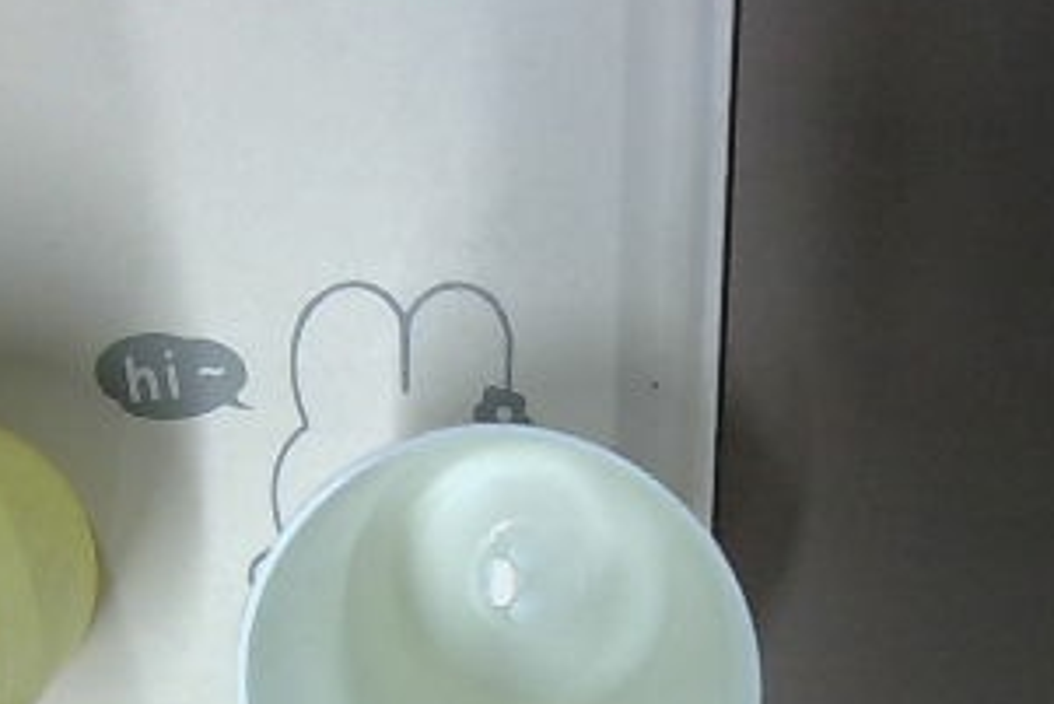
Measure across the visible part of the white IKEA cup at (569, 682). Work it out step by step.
Actual size: about 7.6 cm
Opposite edges: (243, 682), (758, 682)
Size in pixels = 758 - 243 = 515 px
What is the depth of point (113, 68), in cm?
29.8
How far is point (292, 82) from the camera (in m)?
0.30
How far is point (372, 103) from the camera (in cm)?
29.9
